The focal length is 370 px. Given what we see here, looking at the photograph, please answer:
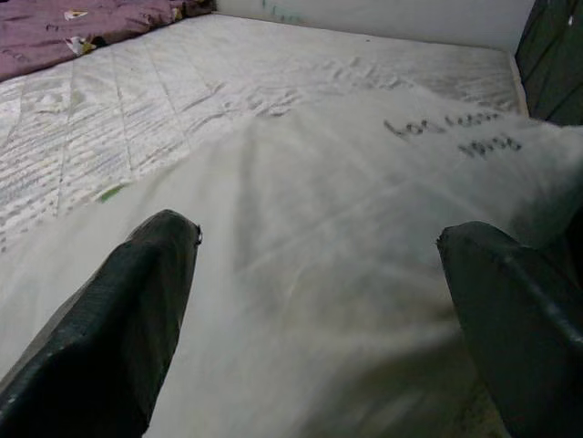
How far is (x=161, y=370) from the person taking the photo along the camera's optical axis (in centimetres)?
7.8

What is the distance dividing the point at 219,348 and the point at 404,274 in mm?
118

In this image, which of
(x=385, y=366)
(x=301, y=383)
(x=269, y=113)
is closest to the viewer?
(x=301, y=383)

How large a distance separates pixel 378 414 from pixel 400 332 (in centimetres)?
4.5

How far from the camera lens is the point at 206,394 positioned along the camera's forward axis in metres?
0.166

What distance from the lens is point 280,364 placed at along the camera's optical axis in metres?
0.177

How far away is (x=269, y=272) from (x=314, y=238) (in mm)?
38

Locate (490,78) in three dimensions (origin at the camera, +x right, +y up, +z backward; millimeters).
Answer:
(503, 347, -946)

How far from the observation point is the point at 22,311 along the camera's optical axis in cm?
22.1

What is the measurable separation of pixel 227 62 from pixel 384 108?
0.741 m

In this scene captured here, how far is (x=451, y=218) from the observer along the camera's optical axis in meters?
0.272

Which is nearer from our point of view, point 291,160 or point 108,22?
point 291,160

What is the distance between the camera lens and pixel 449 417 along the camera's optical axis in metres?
0.225

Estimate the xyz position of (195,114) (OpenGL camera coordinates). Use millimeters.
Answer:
(-194, 204, -752)

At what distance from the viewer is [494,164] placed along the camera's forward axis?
13.16 inches

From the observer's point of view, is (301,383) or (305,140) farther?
(305,140)

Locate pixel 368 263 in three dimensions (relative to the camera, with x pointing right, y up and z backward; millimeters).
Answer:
(46, -29, -227)

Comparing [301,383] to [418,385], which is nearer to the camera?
[301,383]

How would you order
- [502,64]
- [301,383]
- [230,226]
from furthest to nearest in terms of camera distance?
1. [502,64]
2. [230,226]
3. [301,383]

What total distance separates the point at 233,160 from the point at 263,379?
0.583ft

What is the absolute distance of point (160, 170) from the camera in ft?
1.055

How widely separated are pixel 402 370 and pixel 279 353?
68 mm

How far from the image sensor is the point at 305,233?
0.773 feet
